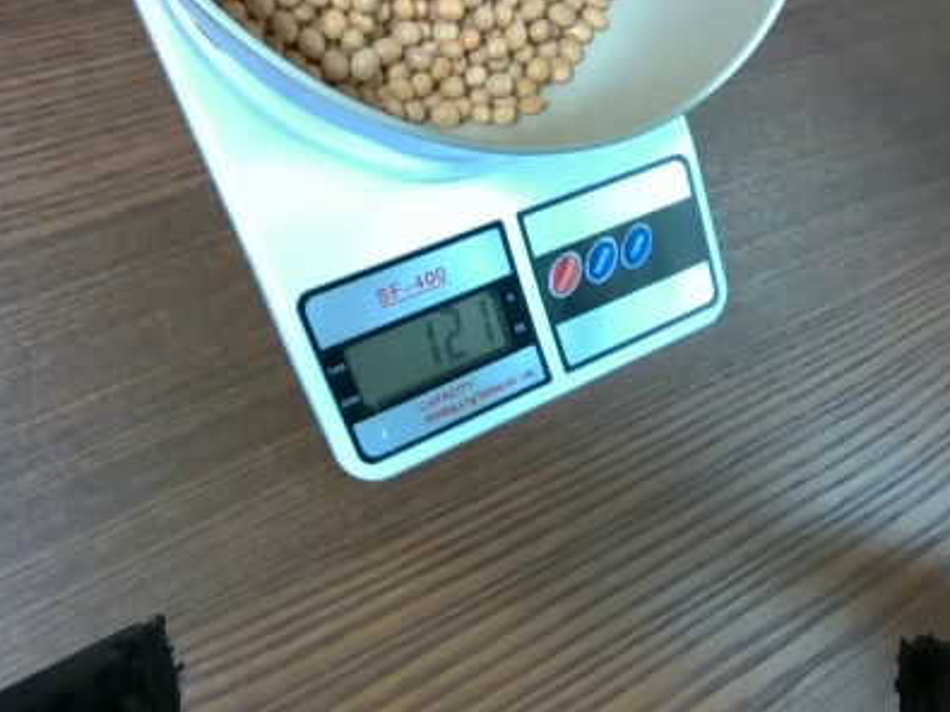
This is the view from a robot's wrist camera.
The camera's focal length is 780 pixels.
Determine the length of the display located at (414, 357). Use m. 0.050 m
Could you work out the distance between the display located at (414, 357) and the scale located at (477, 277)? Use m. 0.031 m
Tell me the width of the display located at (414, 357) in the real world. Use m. 0.021 m
